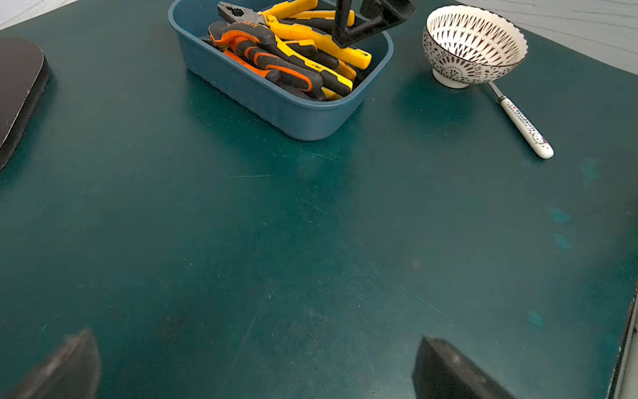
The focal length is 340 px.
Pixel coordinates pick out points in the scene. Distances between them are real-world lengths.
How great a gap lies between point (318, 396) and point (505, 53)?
1.340ft

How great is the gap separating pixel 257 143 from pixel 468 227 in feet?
0.706

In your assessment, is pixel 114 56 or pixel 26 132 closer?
pixel 26 132

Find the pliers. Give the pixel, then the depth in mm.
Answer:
(289, 33), 344 mm

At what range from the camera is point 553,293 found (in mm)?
329

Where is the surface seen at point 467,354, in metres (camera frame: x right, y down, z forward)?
(0.106, 0.106, 0.288)

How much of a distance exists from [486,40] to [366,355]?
387mm

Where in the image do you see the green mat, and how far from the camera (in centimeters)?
(198, 266), 27.4 centimeters

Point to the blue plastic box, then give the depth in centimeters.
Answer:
[249,100], 34.7 centimeters

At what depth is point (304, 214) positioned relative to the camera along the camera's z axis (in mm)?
320

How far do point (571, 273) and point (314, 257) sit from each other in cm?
22.1

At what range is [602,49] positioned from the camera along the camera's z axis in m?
0.560

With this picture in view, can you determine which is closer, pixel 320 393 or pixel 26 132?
pixel 320 393

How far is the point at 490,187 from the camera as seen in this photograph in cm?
37.7

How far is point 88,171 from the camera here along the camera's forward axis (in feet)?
0.963

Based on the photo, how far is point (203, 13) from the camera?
0.395 m

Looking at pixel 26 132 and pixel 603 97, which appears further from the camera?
pixel 603 97

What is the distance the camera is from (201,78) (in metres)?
0.385

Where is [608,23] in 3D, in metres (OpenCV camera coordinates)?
(0.399, -0.235, 0.536)

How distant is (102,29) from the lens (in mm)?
401
